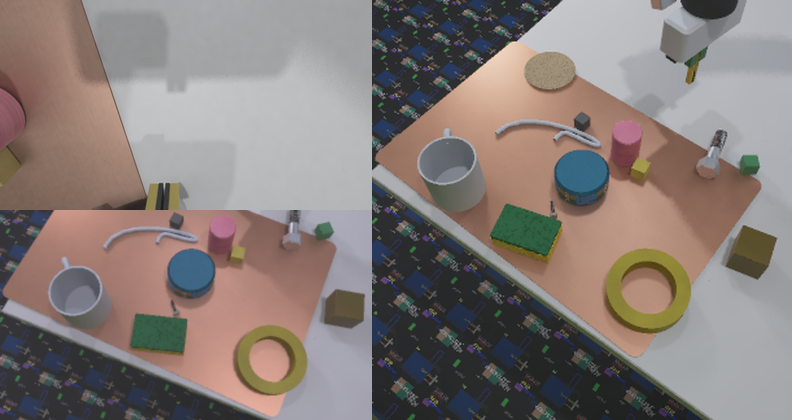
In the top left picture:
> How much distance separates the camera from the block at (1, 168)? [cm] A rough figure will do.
18cm or so.
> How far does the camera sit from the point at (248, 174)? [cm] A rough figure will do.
Approximately 21cm.
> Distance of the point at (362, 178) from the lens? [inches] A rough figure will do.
8in, roughly.
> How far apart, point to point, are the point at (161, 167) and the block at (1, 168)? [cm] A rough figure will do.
It's about 12cm.
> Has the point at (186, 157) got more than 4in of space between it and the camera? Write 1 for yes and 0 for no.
1
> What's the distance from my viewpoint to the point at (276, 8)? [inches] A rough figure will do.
About 6in.
